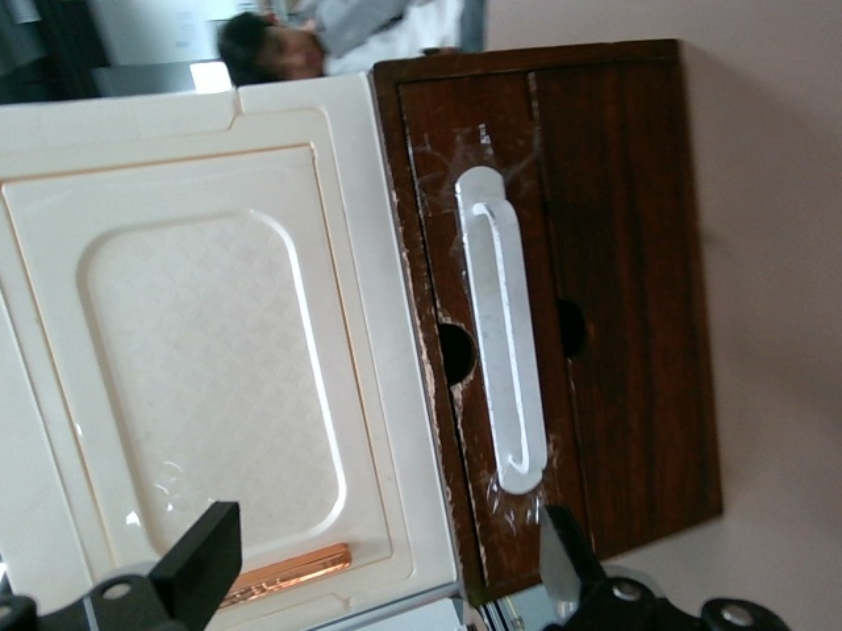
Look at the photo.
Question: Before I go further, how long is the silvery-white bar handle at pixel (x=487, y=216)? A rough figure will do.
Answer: around 21 cm

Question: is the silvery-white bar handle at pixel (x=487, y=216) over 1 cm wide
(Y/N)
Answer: Y

